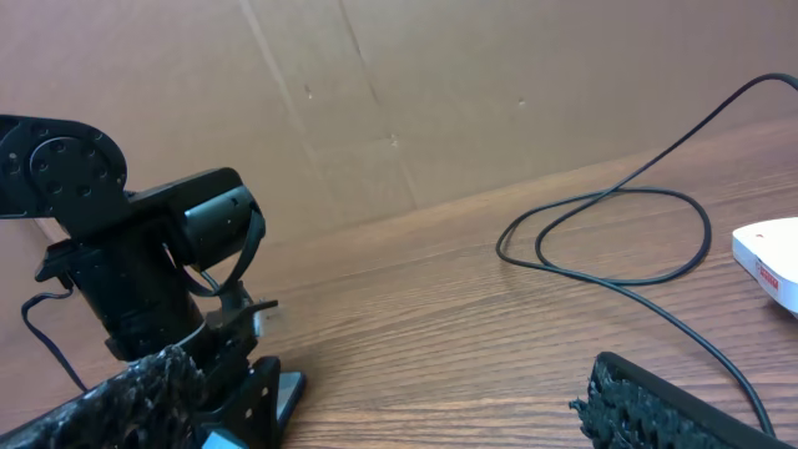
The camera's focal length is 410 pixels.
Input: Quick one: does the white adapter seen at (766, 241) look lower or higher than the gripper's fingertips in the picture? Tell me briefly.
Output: In the picture, the white adapter seen at (766, 241) appears higher than the gripper's fingertips.
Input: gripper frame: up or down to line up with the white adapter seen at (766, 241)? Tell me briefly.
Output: It's down in the gripper's frame.
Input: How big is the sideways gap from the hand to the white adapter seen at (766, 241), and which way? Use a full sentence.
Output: Measured left/right from the fingertips, the white adapter seen at (766, 241) sits 27 centimeters to the right.
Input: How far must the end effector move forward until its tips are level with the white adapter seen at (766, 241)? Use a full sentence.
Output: Ignoring sideways offset, the white adapter seen at (766, 241) is ahead of the fingertips along the gripper's axis by 19 centimeters.
